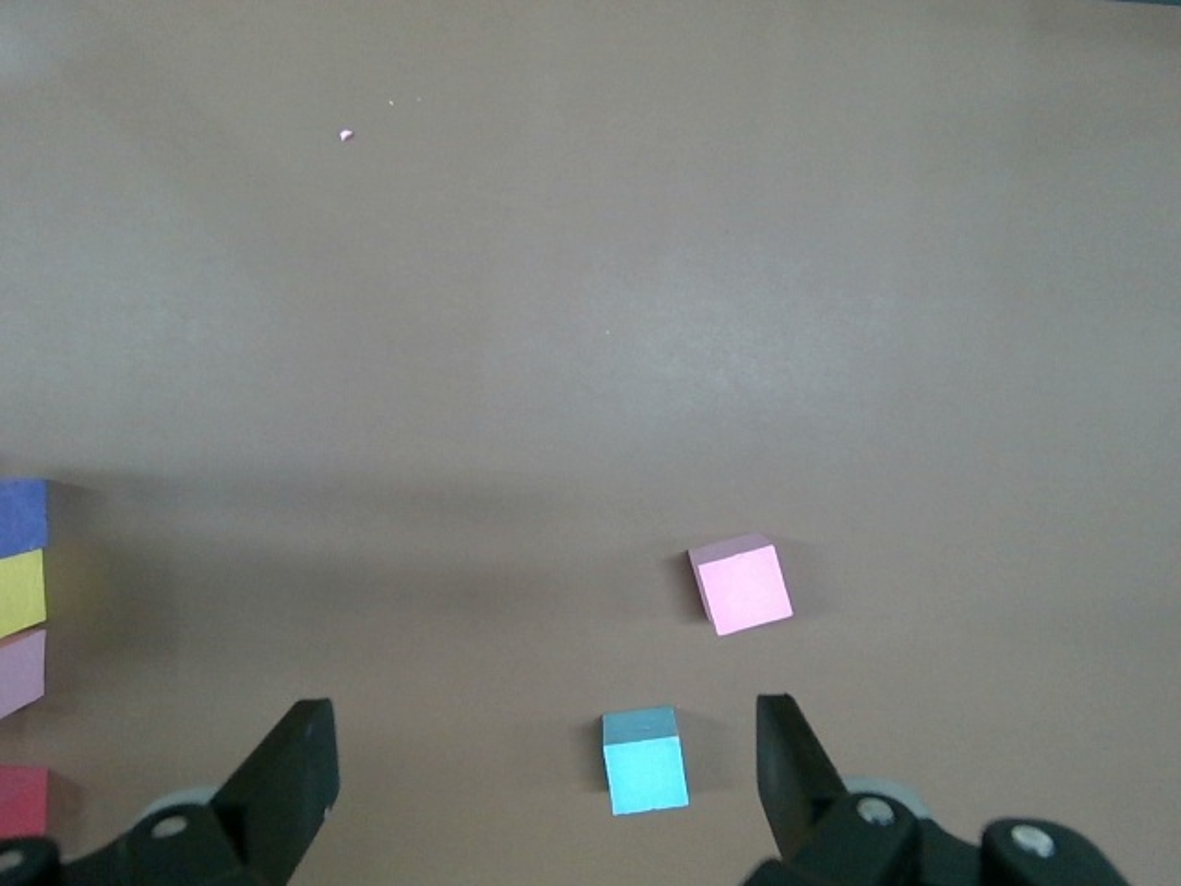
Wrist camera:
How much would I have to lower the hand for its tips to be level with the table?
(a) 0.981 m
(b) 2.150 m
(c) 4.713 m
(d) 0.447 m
d
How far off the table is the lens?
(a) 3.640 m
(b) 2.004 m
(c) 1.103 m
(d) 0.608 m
d
